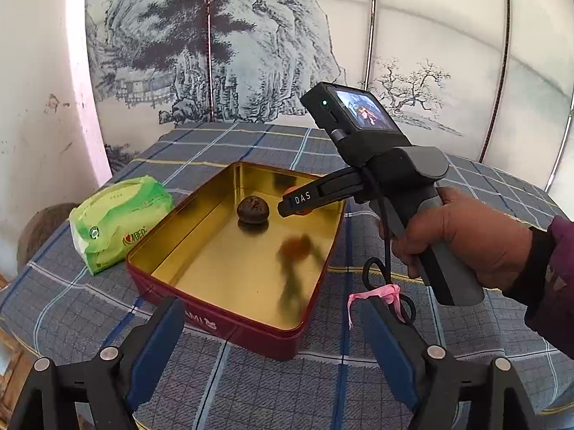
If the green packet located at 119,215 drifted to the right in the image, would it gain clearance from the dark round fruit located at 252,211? no
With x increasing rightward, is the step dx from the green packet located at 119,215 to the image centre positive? yes
